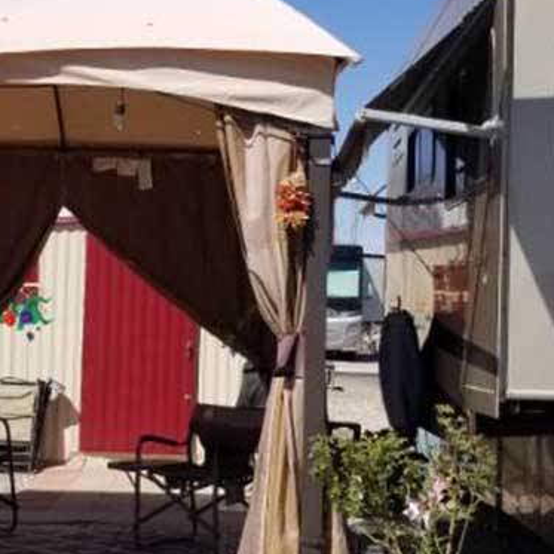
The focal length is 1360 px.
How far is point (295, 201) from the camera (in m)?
5.359
